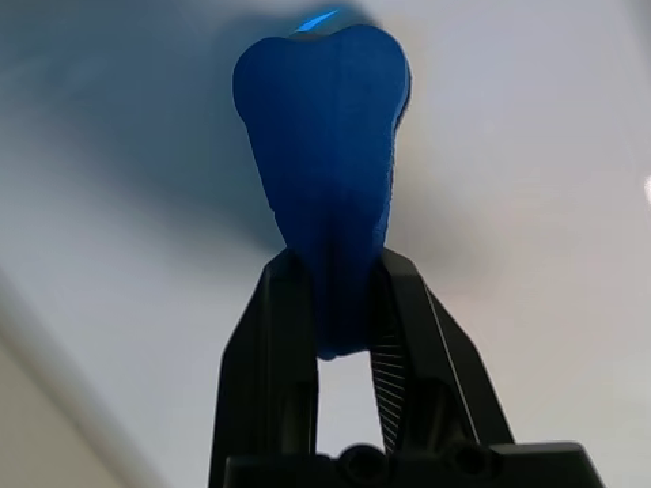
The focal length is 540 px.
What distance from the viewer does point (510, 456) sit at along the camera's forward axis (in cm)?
6.9

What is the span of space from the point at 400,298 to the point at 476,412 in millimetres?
30

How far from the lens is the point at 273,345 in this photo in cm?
9.1

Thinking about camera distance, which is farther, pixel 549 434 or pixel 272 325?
pixel 549 434

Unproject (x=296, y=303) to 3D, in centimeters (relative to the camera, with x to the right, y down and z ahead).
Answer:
(-0.5, 1.1, 10.2)

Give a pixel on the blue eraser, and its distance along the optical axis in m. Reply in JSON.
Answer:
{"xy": [328, 150], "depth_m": 0.115}

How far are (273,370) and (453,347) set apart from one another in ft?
0.107

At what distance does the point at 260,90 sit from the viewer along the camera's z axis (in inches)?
4.46

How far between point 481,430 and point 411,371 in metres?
0.015

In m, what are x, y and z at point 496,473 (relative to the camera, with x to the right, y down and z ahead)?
(0.022, 0.029, 0.068)

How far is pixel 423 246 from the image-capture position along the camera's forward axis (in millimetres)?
173

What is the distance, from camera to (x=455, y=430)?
0.276 feet

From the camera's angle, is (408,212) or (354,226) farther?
(408,212)

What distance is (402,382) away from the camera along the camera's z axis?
94 mm

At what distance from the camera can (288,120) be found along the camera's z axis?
114 millimetres

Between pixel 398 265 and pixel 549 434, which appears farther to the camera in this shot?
pixel 549 434

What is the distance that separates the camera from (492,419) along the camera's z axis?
0.268ft

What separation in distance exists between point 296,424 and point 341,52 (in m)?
0.074
